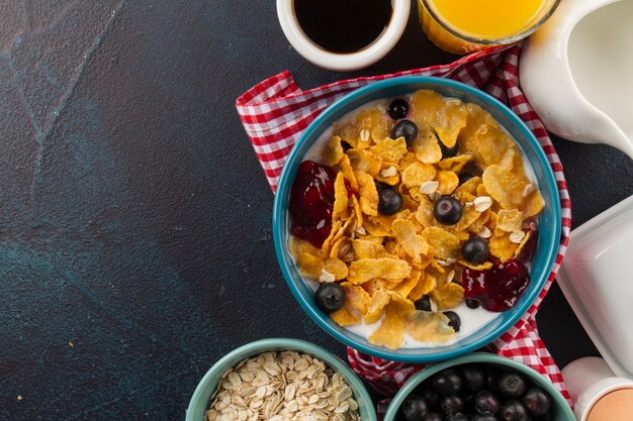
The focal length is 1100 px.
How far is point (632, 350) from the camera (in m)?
0.608
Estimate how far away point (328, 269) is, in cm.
59.0
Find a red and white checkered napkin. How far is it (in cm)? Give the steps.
Pixel: (481, 71)
Opposite edges: (287, 74), (566, 395)
Size in the image = sqrt((566 - 287)^2 + (395 - 74)^2) = 425 px
Real size ≈ 23.9 cm
Depth = focal length * real size / size in the image = 1100 * 23.9 / 425 = 61.9 cm
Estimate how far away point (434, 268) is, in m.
0.591
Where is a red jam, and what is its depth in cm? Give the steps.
Pixel: (311, 202)
Opposite edges: (310, 243), (313, 162)
Size in the image = sqrt((313 - 310)^2 + (243 - 162)^2) = 81 px
Real size ≈ 4.4 cm
Depth = focal length * real size / size in the image = 1100 * 4.4 / 81 = 59.8 cm
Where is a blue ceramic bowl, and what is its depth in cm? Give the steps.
Pixel: (544, 218)
Opposite edges: (273, 210), (560, 218)
Size in the image = sqrt((560 - 273)^2 + (218 - 210)^2) = 287 px
Real size ≈ 15.3 cm
Depth = focal length * real size / size in the image = 1100 * 15.3 / 287 = 58.6 cm
